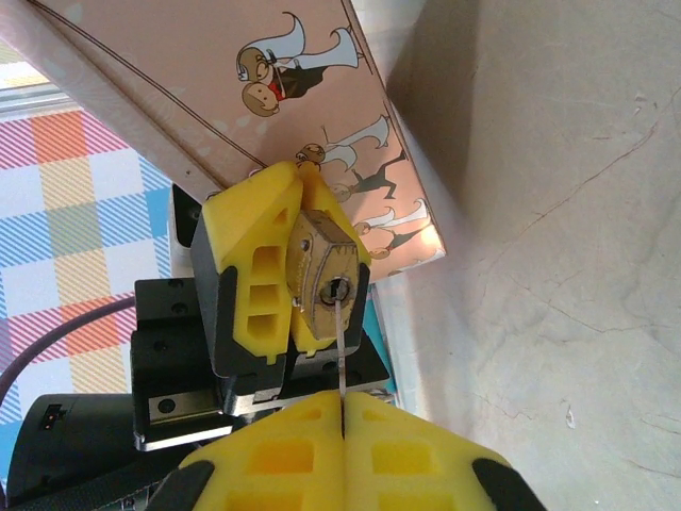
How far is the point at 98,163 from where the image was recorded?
0.759 meters

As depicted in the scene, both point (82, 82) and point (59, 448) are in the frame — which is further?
point (59, 448)

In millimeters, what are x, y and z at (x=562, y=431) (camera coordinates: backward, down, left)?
(-194, 82, -106)

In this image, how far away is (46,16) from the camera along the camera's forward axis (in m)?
0.104

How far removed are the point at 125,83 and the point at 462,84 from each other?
16.6 cm

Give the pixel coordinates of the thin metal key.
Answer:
(341,346)

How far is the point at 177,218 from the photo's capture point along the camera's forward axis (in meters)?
0.204

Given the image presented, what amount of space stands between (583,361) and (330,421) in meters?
0.138

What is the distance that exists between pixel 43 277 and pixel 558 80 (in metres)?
0.836

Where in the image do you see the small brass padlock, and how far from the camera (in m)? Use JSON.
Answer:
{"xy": [328, 279], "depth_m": 0.110}

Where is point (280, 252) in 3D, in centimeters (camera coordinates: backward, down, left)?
(-13.2, -0.1, 1.7)

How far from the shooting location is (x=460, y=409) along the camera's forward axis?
1.081 feet

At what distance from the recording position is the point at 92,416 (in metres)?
0.207

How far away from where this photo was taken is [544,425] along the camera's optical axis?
209 millimetres

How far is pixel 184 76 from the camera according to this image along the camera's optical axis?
12.3 cm

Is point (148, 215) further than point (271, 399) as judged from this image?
Yes

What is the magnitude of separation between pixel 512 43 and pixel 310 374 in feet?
0.517

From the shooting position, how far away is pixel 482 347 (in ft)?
0.865

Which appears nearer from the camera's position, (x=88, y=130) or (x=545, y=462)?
(x=545, y=462)
